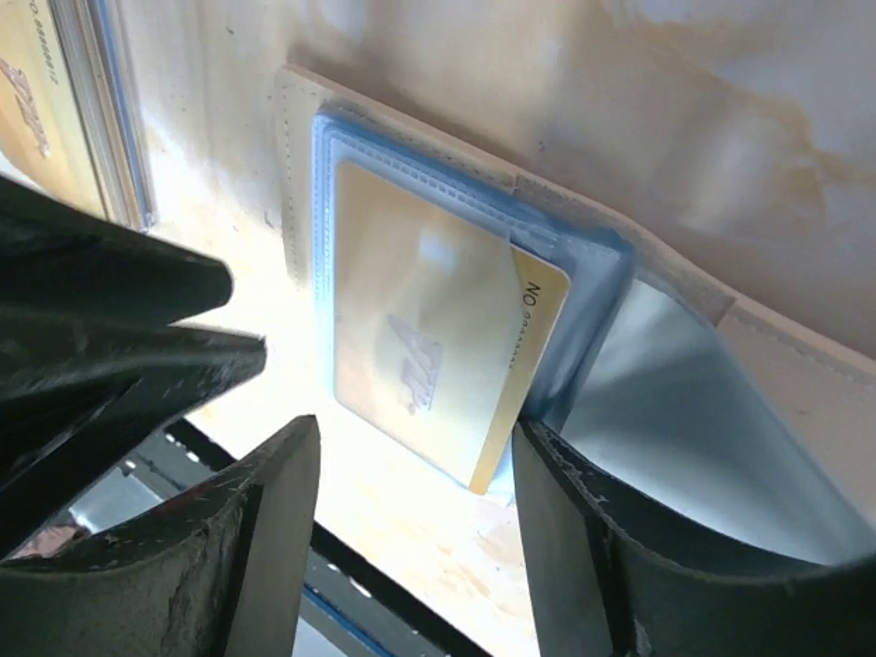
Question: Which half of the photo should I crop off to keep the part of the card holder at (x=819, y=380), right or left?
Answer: left

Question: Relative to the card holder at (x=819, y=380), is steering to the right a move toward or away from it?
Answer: toward

